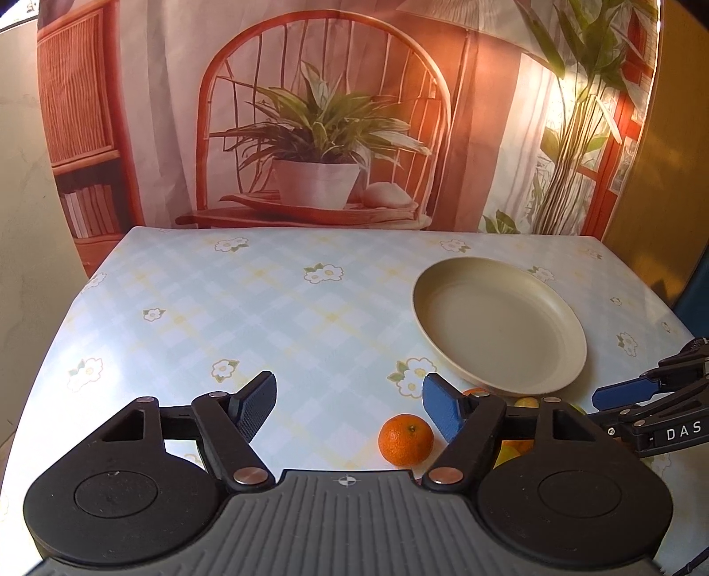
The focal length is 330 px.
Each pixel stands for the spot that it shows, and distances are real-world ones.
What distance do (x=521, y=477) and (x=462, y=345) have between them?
25.5 centimetres

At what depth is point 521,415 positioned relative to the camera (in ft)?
0.291

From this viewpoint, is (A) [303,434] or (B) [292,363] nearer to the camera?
(A) [303,434]

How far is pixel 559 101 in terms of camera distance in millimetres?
445

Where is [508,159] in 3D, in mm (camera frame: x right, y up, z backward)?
(300, 262, -530)

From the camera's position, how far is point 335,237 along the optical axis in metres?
0.447

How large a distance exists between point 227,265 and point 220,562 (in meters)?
0.374

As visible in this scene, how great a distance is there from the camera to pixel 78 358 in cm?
24.8

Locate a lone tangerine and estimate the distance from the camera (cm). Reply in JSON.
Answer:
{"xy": [406, 439], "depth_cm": 19.9}

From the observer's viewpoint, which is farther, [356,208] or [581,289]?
[356,208]

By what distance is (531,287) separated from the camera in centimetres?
35.6

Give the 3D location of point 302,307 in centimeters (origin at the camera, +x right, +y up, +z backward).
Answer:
(-4.5, -0.8, -33.3)

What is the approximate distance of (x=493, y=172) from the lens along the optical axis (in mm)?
546

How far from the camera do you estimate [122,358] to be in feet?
0.846

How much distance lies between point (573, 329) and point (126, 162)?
2.275ft

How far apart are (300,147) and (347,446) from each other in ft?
1.438

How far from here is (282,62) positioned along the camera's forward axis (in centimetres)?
38.6

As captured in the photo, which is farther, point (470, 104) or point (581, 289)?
point (470, 104)
